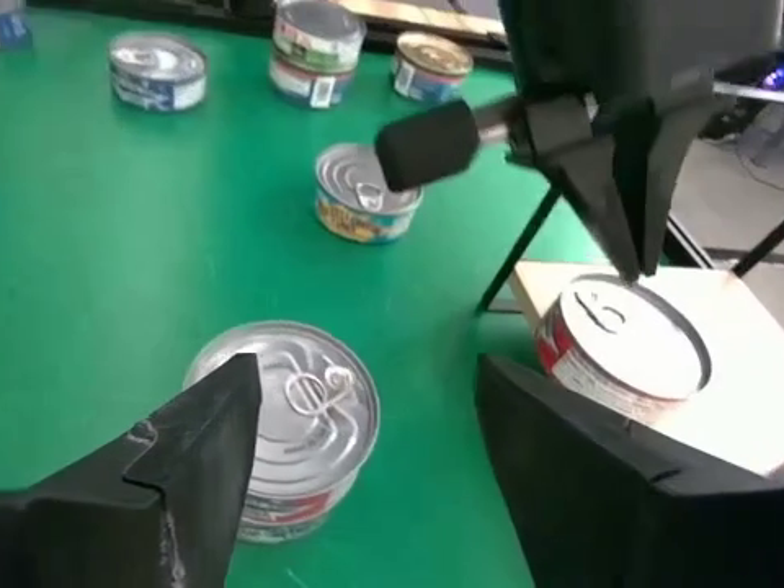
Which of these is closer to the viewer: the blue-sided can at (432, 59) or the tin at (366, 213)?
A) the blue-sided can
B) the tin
B
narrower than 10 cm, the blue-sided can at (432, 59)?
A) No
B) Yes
B
